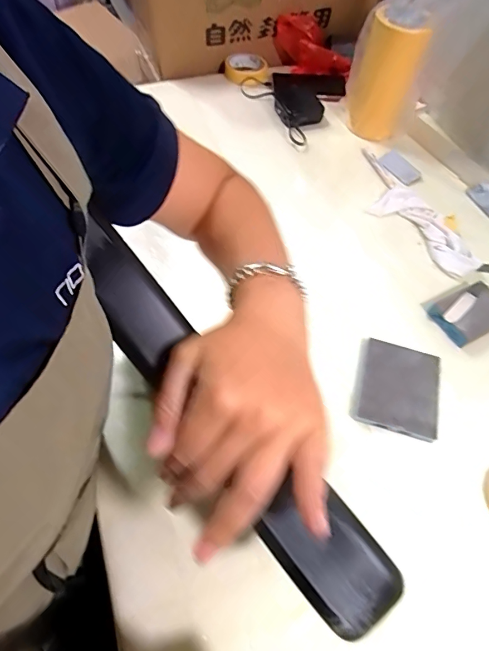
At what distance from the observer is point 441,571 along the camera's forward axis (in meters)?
0.469

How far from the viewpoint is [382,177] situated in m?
0.779

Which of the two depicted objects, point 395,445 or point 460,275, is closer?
point 395,445

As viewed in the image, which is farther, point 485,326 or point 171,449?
point 485,326

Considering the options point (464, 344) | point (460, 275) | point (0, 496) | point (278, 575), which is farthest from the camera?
point (460, 275)

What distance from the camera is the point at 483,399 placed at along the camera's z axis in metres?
0.558

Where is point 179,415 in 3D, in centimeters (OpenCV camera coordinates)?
(-3.5, 4.9, 23.2)

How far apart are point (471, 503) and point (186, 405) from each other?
0.425m

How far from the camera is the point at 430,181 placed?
79.0 centimetres

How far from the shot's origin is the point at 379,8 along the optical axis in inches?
28.06

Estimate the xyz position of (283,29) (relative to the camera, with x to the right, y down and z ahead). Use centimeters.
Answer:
(8.4, -63.8, 91.9)

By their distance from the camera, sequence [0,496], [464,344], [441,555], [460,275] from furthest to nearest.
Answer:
[460,275]
[464,344]
[441,555]
[0,496]

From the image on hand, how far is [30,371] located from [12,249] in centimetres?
5.7

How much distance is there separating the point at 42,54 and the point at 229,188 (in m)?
0.177

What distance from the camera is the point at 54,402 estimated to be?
212 mm

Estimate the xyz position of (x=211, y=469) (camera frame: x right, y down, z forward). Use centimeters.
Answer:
(-1.7, 7.4, 22.1)

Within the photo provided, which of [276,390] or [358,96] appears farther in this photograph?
[358,96]

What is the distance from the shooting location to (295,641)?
400 mm

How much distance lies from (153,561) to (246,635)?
114mm

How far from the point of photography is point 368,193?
76.0 centimetres

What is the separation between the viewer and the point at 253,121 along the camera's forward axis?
0.864 m

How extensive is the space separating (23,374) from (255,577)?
0.347 m

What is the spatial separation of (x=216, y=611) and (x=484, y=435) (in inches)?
14.62
